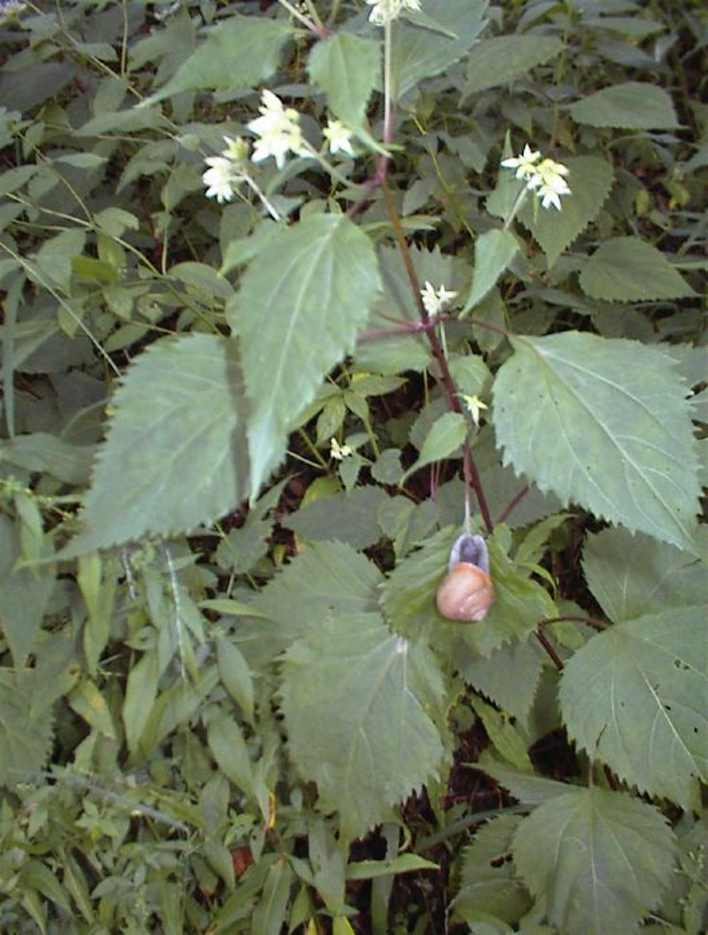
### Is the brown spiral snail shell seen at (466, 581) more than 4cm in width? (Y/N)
N

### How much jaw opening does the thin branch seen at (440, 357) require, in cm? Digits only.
0.4

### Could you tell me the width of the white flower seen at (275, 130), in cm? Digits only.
1.6

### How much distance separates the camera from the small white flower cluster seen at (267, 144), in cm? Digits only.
40.0

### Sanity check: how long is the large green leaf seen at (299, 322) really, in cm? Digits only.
8.5

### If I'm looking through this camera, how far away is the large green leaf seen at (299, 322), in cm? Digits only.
36.2

